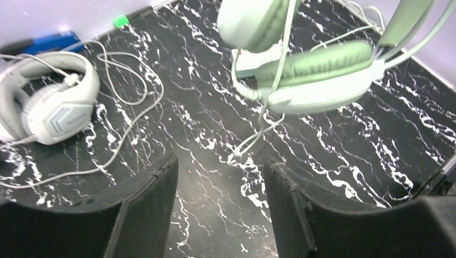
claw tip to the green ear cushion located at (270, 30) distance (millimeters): 103
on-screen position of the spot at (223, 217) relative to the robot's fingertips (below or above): below
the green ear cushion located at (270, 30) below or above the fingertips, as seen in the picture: above
